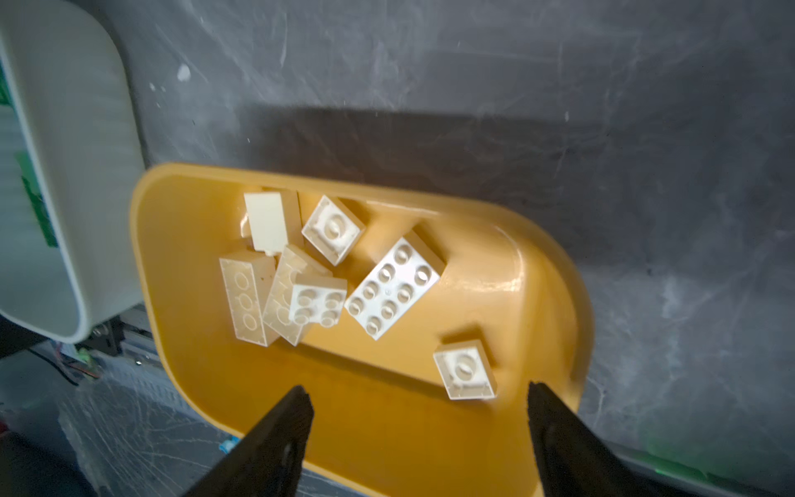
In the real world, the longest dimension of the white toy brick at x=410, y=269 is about 6.6 centimeters.
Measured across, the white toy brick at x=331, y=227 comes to 3.2 centimeters.
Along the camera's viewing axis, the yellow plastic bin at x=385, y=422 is 18.7 centimeters out.
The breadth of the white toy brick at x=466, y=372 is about 3.3 centimeters.
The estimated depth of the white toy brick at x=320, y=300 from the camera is 17.4 centimeters.
